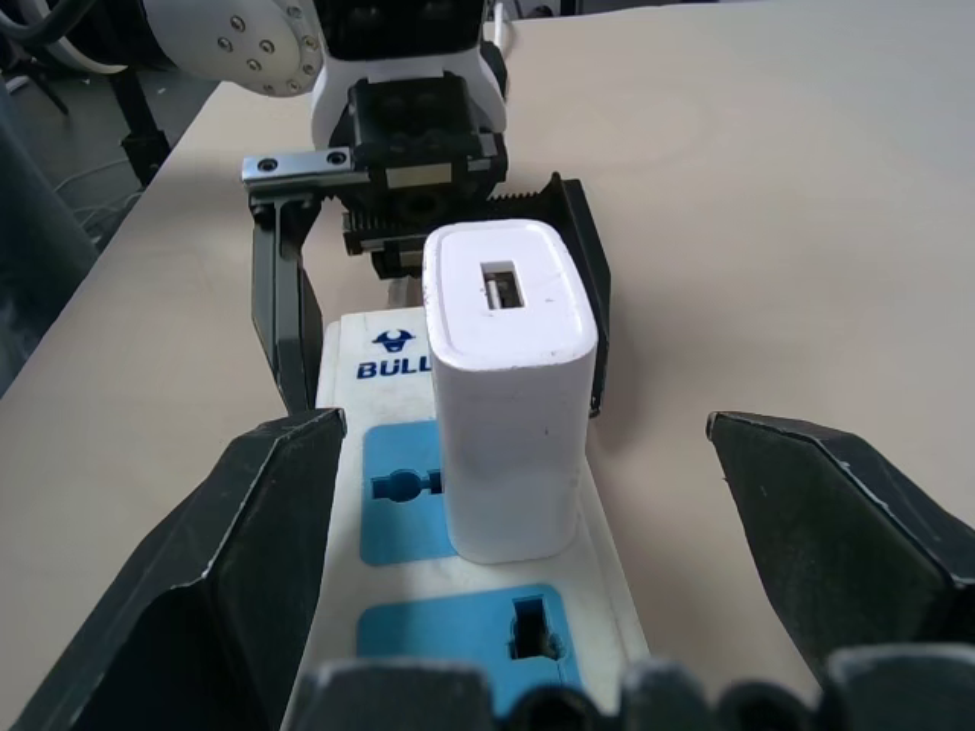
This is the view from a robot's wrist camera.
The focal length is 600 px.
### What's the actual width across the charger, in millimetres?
23 mm.

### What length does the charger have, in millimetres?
62 mm.

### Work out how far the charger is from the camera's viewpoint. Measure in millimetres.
86 mm.

